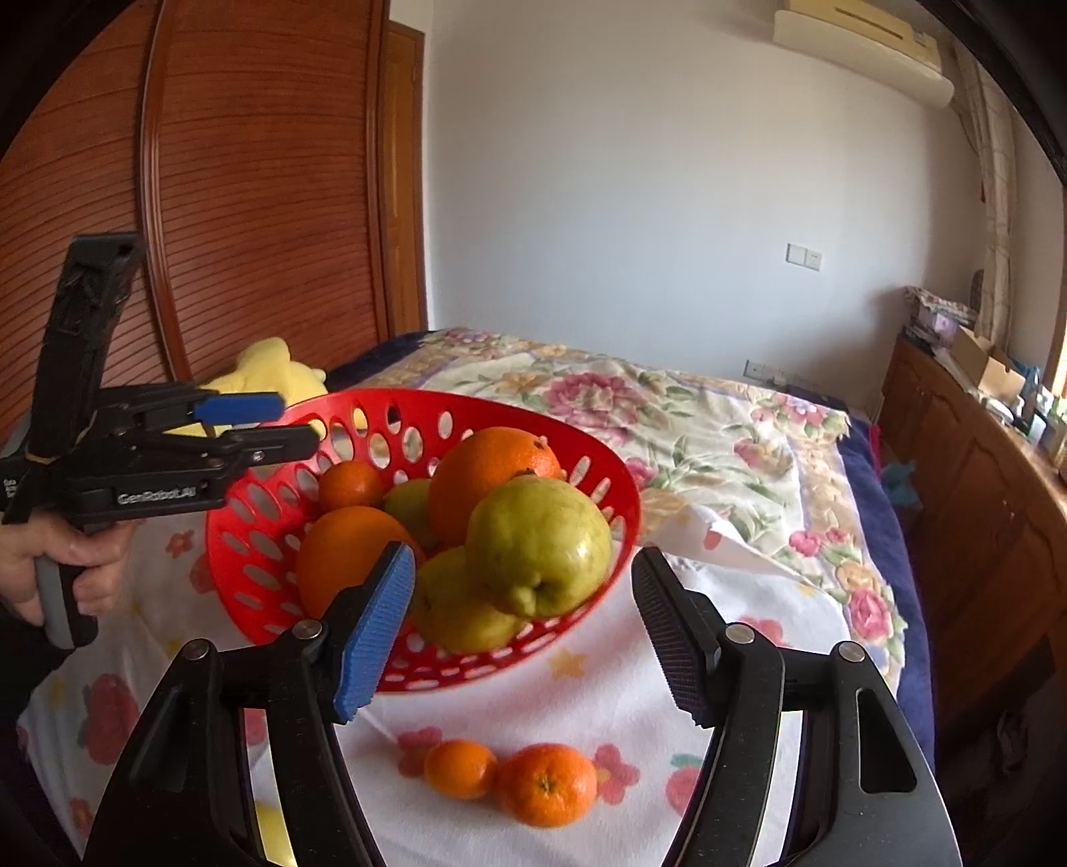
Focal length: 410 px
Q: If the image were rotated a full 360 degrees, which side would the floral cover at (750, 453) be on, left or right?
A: Right
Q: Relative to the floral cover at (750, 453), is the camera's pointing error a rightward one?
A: No
